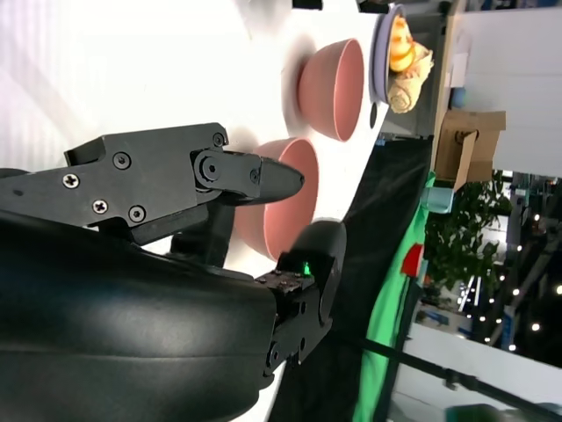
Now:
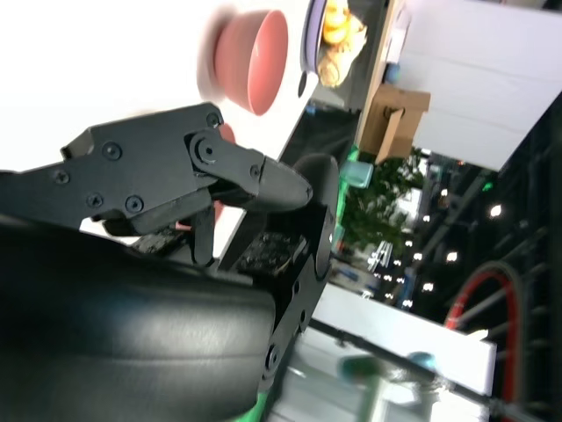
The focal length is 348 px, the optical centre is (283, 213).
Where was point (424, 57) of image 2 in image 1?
[491, 76]
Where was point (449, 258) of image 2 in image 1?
[559, 292]
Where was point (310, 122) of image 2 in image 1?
[381, 154]
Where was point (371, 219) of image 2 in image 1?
[455, 253]
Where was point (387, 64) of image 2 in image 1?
[452, 89]
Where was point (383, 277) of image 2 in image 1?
[478, 318]
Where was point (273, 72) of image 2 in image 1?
[352, 100]
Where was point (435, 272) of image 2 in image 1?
[542, 308]
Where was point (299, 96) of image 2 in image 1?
[371, 127]
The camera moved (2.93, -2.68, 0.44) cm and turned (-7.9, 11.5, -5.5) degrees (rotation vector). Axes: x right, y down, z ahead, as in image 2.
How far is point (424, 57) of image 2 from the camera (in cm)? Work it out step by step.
In image 1: (491, 76)
Lens distortion: small
Without the rotation = (491, 76) rotated by (7.9, -11.5, 5.5) degrees = (428, 51)
Disparity in y = 51 − 57 = -6 px, too small to triangulate
Estimated depth ≈ 177.7 cm
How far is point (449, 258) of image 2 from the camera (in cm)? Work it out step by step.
In image 1: (559, 292)
Lens distortion: small
Without the rotation = (559, 292) rotated by (7.9, -11.5, 5.5) degrees = (450, 256)
Disparity in y = 256 − 258 = -2 px, too small to triangulate
Estimated depth ≈ 481.0 cm
